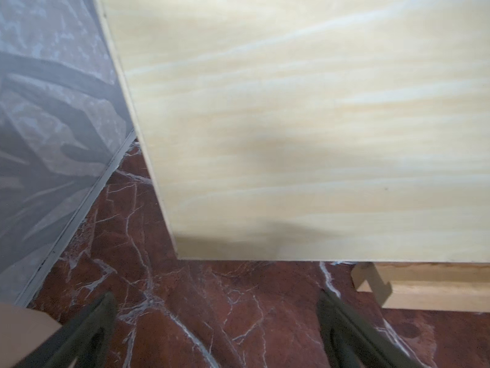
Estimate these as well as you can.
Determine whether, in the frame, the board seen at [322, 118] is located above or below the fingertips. In the frame, the board seen at [322, 118] is above the fingertips.
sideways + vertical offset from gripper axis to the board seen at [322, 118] You'd move 0.042 m to the right and 0.073 m up.
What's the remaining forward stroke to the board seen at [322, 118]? Still 0.021 m.
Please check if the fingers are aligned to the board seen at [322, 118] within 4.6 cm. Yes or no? No
